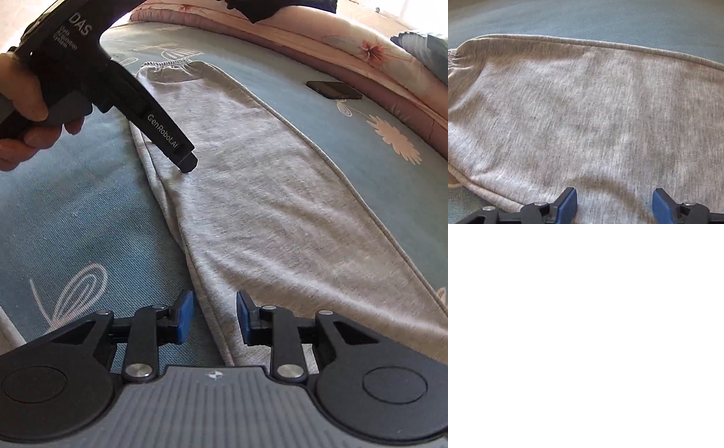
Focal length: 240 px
1. How far does the camera sit from the blue bedsheet located at (648, 16) in m? Return JSON.
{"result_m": 0.321}
2. Depth to the spot at (550, 130), please. (in m) Return JSON.
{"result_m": 0.198}
3. I'd like to know how much farther the spot at (460, 112) is than the spot at (468, 165) from where the camera is. (in m) Return JSON.
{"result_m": 0.035}
4. Tell me if the spot at (607, 219) is beyond 0.08 meters from the camera. Return JSON.
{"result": true}
5. please estimate depth for the spot at (577, 144)
(in m) Return JSON.
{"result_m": 0.187}
6. the camera and the spot at (537, 71) more than 0.1 meters apart? Return JSON.
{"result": true}
